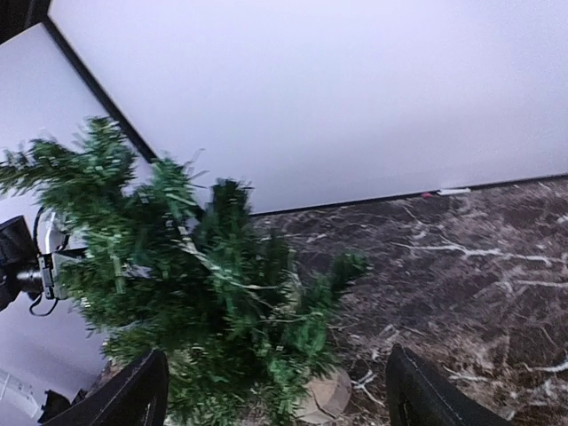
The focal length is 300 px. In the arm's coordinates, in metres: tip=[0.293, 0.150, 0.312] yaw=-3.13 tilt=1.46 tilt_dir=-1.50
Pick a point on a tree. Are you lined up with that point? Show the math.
Tree: at (187, 267)
Where the gripper would land, going straight down: below the picture
Gap right in the picture ~ -0.082 m
Gap up in the picture ~ 0.107 m
Picture right, in the arm's axes = (cos(yaw), sin(yaw)) = (cos(-3.13), sin(-3.13)) = (-1.000, -0.012)
Picture up, in the arm's axes = (-sin(yaw), cos(yaw)) = (0.012, -1.000)
Move = gap right * picture right + gap up * picture up = -0.082 * (-1.000, -0.012) + 0.107 * (0.012, -1.000) = (0.083, -0.106) m
New position = tip + move = (0.293, 0.150) + (0.083, -0.106) = (0.376, 0.044) m
Distance to move = sqrt(0.083**2 + (-0.106)**2) = 0.135 m
Lined up (within 0.02 m)? 0.135 >= 0.02, so no
